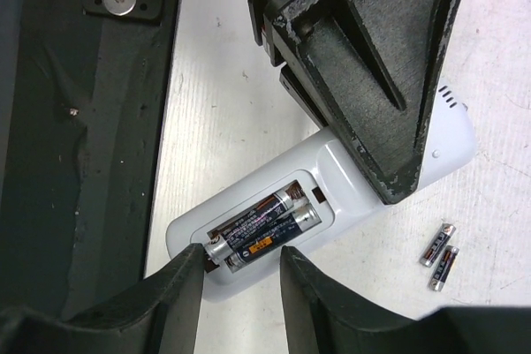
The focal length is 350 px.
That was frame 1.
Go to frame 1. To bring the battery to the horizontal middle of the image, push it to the left.
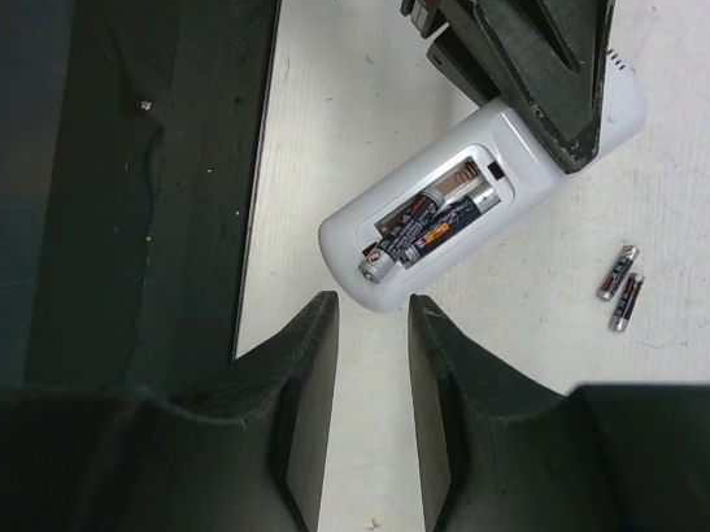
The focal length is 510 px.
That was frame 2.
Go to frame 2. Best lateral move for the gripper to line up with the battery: right.
